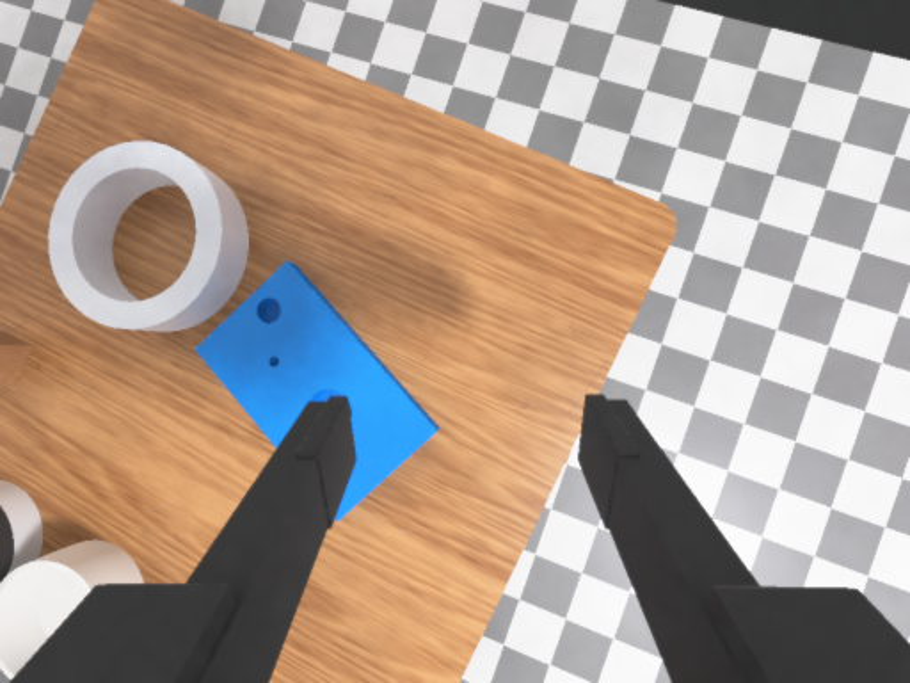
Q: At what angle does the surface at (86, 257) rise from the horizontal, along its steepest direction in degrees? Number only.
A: 90
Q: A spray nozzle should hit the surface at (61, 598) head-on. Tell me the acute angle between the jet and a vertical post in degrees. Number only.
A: 0
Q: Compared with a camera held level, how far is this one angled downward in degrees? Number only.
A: 84
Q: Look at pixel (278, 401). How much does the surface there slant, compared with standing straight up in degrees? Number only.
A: 90
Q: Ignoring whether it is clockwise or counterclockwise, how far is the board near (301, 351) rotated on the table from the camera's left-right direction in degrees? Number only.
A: 48
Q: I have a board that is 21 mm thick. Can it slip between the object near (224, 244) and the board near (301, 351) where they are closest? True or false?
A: false
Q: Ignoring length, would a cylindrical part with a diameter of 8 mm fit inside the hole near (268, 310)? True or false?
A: true
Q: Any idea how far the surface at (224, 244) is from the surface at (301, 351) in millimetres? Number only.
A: 72
